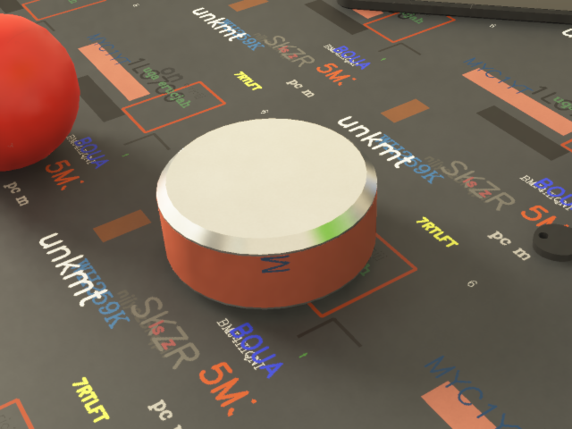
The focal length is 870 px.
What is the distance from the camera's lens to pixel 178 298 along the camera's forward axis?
332mm

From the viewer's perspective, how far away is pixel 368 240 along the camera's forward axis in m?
0.330

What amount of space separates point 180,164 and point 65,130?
3.08 inches

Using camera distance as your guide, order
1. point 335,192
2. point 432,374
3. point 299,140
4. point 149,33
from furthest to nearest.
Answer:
1. point 149,33
2. point 299,140
3. point 335,192
4. point 432,374

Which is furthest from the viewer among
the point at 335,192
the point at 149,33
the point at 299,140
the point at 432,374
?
the point at 149,33

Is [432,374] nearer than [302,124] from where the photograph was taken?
Yes

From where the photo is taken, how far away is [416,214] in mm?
365

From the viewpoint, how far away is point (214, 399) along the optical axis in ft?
0.963

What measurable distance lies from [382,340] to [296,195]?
0.202ft

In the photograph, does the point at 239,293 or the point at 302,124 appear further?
the point at 302,124

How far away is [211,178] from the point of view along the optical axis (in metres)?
0.332

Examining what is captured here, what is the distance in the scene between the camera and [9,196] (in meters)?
0.388

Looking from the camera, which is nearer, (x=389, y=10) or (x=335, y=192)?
(x=335, y=192)

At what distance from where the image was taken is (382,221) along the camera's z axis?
36.3 centimetres

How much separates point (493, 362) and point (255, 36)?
26.4cm

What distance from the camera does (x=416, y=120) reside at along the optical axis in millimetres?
421

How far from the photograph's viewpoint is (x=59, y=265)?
1.148 feet

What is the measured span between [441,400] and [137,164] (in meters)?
0.187

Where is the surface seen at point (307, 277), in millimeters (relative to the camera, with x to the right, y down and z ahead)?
(8, 23, 313)

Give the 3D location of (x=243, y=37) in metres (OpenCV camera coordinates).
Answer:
(-0.024, -0.101, 0.496)

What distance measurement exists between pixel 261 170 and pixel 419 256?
7.2cm

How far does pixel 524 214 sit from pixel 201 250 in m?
0.140

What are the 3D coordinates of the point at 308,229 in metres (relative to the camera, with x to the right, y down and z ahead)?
(0.008, 0.005, 0.306)
